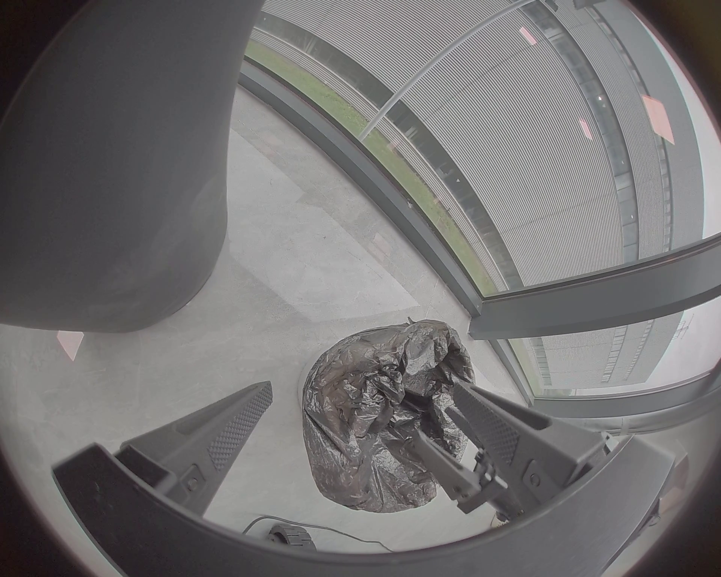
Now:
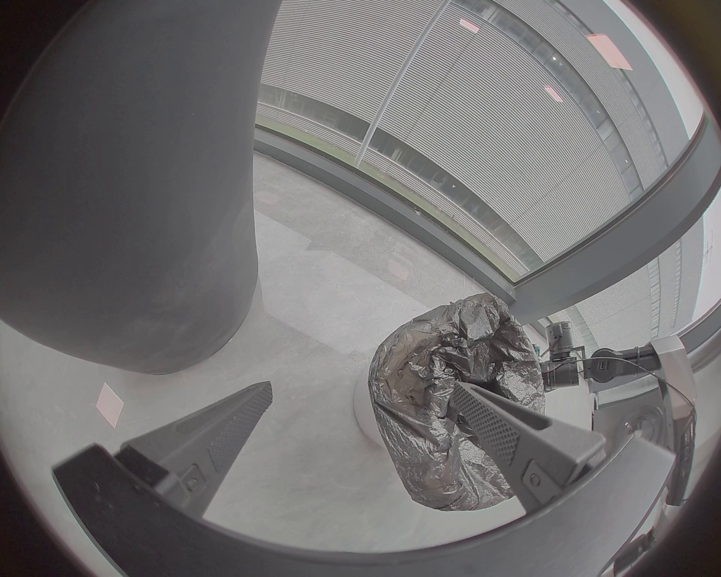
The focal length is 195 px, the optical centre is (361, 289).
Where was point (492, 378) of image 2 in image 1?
[429, 395]
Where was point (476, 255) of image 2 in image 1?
[455, 262]
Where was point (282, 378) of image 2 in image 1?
[234, 349]
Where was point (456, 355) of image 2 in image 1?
[387, 387]
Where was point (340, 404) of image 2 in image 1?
[286, 382]
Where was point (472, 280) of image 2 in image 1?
[444, 285]
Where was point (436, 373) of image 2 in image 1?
[364, 399]
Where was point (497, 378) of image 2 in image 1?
[433, 396]
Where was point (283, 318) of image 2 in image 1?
[244, 289]
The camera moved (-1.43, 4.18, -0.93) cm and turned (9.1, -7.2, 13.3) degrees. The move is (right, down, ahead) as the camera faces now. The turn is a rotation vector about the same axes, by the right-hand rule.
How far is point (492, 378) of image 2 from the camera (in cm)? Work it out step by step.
Same point in image 1: (429, 395)
Lens distortion: too large to triangulate
Estimated depth ≈ 24.2 cm
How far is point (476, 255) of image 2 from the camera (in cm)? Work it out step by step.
Same point in image 1: (455, 262)
Lens distortion: too large to triangulate
Estimated depth ≈ 64.5 cm
